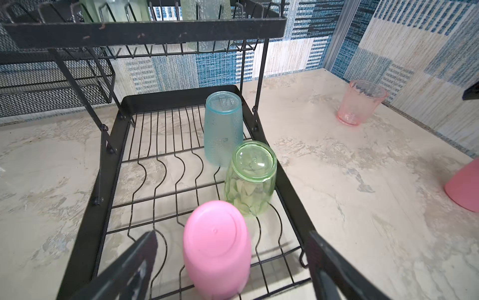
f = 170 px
To keep a napkin apart from the dish rack at (157,178), which side of the photo, left or right, should it be placed on?
Options: right | left
right
Suppose the image were accidentally flipped top-to-bottom. On which side of centre would the dish rack at (157,178) then be, left or right?
Options: left | right
left
